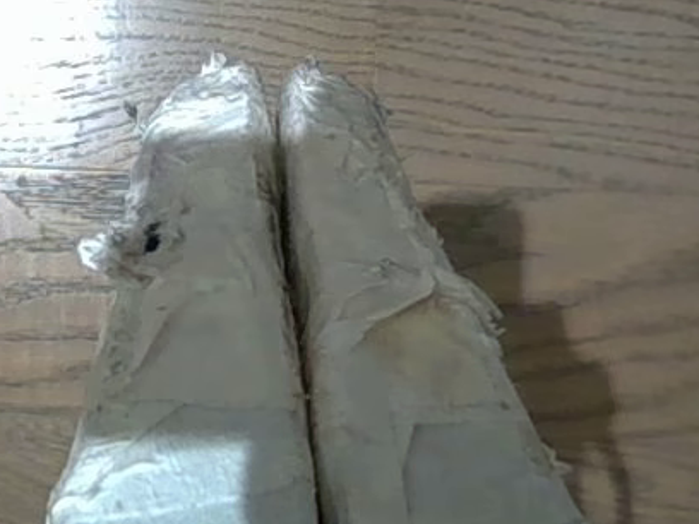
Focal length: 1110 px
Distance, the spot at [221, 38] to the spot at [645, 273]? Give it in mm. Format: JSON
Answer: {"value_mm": 252}
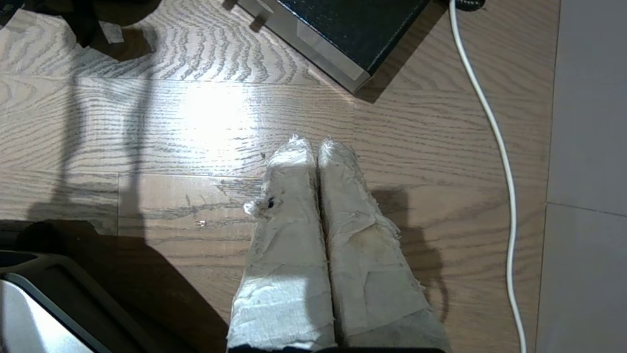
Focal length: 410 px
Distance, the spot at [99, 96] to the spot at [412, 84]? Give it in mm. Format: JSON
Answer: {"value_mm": 438}
